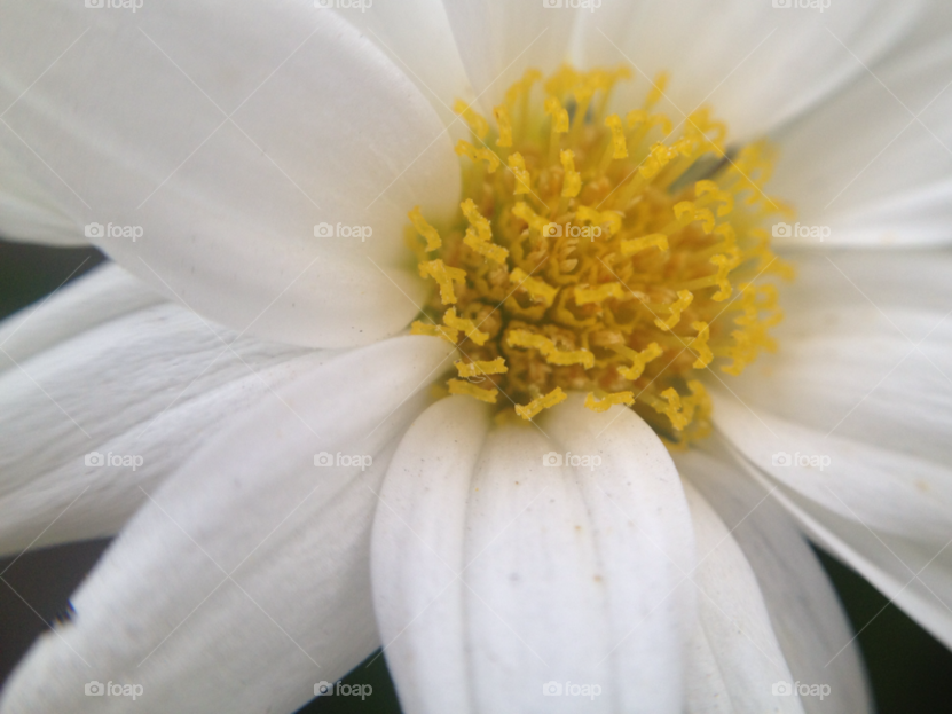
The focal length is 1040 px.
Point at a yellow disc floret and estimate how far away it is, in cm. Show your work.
Pixel: (600, 255)
Endpoints: (415, 210), (776, 303)
Size in the image = sqrt((776 - 415)^2 + (303 - 210)^2) = 373 px
Actual size: about 1.4 cm
Depth = focal length * actual size / size in the image = 1040 * 1.4 / 373 = 3.9 cm
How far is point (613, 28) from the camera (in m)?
0.040
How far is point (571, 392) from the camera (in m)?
0.037
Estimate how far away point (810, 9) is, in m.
0.039
